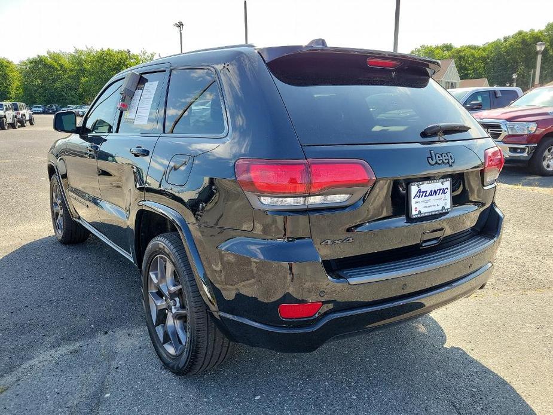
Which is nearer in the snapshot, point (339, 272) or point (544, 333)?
point (339, 272)

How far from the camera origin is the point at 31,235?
5492mm

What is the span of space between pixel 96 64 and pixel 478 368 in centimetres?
7287

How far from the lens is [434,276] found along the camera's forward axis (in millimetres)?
2227

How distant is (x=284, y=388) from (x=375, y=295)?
0.86 metres

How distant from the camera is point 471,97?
12469 millimetres

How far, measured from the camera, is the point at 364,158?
1986 millimetres

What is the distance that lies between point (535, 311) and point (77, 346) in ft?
11.0

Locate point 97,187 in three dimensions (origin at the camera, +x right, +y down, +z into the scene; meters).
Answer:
(-1.53, -0.17, 3.67)

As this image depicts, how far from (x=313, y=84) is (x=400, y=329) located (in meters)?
1.87

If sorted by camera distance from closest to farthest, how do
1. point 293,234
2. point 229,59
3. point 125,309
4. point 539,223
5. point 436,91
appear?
point 293,234 < point 229,59 < point 436,91 < point 125,309 < point 539,223

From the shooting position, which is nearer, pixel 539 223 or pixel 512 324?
pixel 512 324

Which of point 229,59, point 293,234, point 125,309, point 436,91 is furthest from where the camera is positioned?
point 125,309

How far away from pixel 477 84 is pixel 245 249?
254ft

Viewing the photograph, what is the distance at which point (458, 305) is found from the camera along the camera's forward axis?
3.45 metres

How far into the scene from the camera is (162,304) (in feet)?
8.92

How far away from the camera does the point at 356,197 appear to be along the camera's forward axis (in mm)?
1953

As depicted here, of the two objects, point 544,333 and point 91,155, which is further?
point 91,155

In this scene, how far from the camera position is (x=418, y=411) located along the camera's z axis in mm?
2258

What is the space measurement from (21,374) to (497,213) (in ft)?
10.2

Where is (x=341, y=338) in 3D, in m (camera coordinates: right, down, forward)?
(0.31, 0.63, 2.08)

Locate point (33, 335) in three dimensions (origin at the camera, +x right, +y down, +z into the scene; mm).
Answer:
(-1746, 916, 3098)

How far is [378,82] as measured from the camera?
8.13 ft
